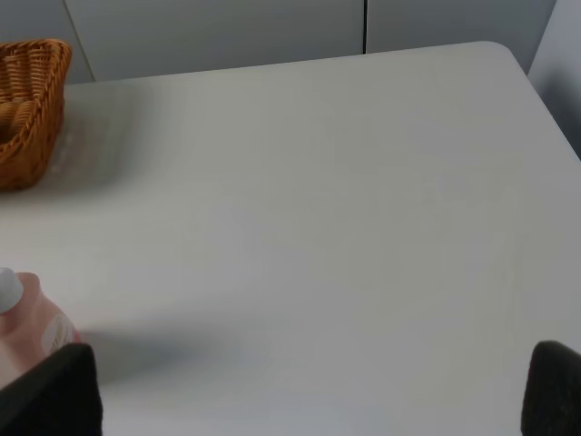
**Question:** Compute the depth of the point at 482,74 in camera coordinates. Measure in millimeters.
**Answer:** It's 610 millimetres away.

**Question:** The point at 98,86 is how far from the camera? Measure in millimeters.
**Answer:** 656 millimetres, roughly.

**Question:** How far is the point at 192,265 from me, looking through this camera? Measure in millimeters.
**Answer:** The depth is 469 millimetres.

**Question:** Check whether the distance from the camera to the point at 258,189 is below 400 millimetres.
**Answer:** No.

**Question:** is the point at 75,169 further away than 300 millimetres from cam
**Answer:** Yes.

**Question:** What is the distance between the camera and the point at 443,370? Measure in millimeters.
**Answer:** Maybe 389 millimetres.

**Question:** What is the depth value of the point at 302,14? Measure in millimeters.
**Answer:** About 759 millimetres.

